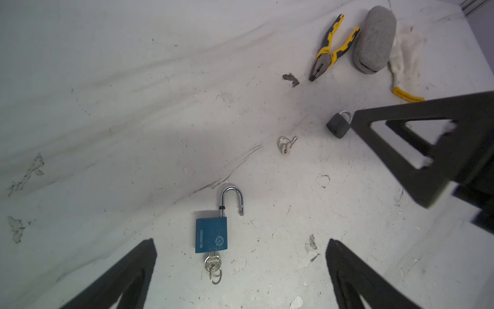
Q: distance left right from fingers to the black padlock @ (338, 126)? I need it in centimeters. Number only. Use signs: + is left.
A: -16.2
Q: Robot self-check: advance 28 cm in gripper direction; still short of the black padlock @ (338, 126)? (yes/no)
A: no
